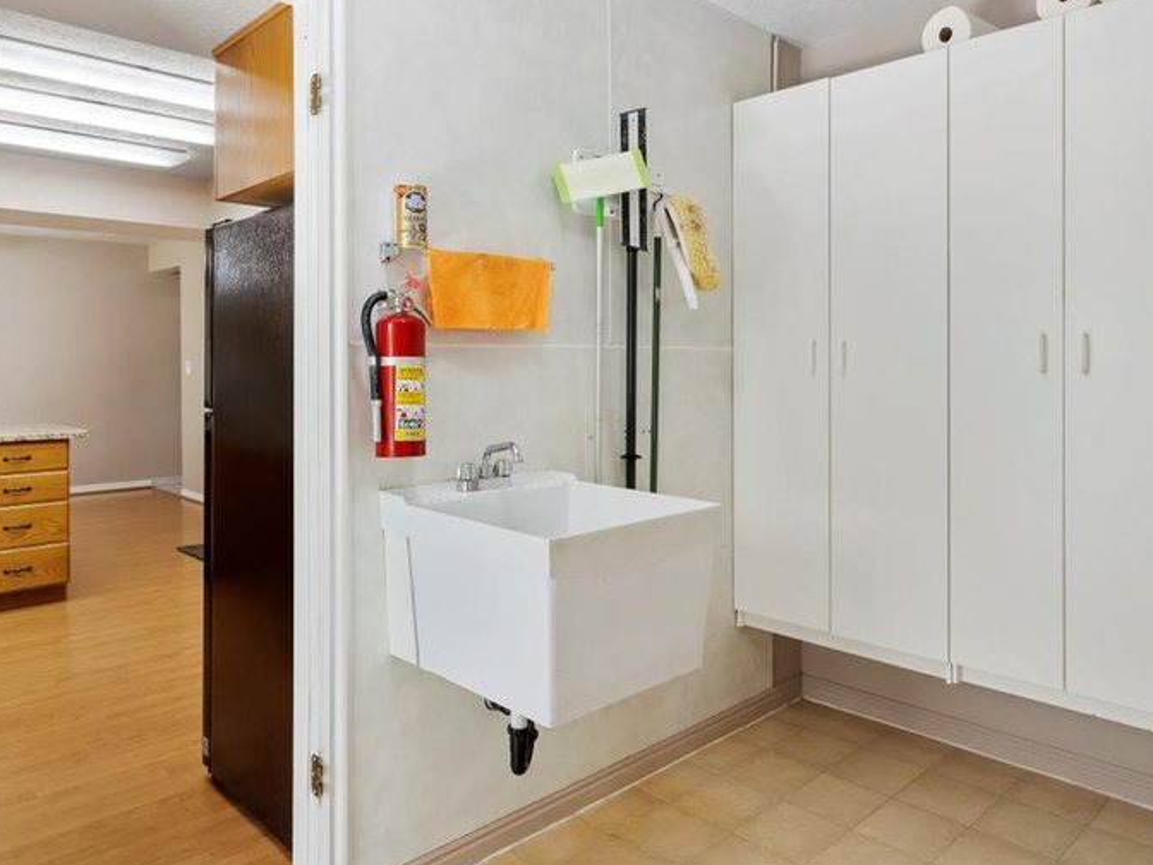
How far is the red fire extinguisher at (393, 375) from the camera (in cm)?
193.7
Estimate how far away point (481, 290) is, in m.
2.176
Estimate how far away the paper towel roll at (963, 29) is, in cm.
255.5
